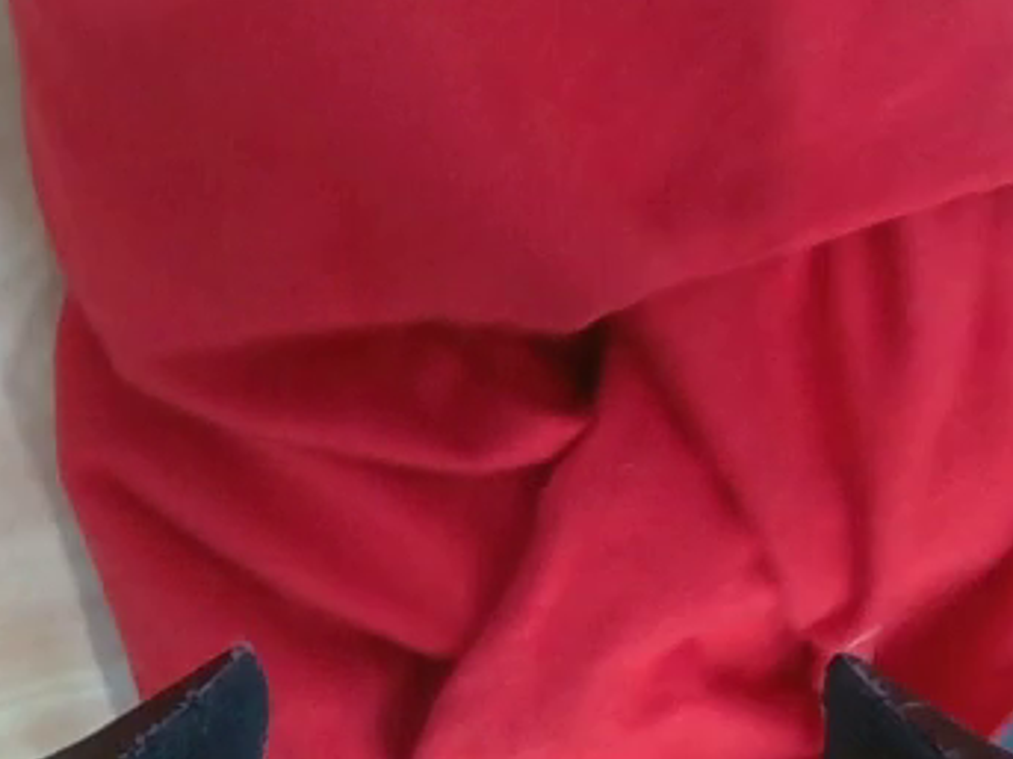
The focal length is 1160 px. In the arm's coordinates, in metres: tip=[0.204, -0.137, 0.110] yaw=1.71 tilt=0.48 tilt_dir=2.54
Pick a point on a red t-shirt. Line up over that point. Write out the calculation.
Red t-shirt: at (589, 246)
Spot straight below the gripper: (425, 474)
Offset right in the image: about 0.028 m
Offset up in the image: about 0.039 m
Image right, in the arm's axes = (cos(yaw), sin(yaw)) = (cos(1.71), sin(1.71)) = (-0.139, 0.990)
Image up, in the arm's axes = (-sin(yaw), cos(yaw)) = (-0.990, -0.139)
Move = offset right * image right + offset up * image up = 0.028 * (-0.139, 0.990) + 0.039 * (-0.990, -0.139) = (-0.043, 0.022) m
Goal = tip + move = (0.204, -0.137) + (-0.043, 0.022) = (0.161, -0.115) m
Length of the move = sqrt((-0.043)^2 + 0.022^2) = 0.048 m
Lined up before the move (within 0.02 m)? 0.048 >= 0.02, so no
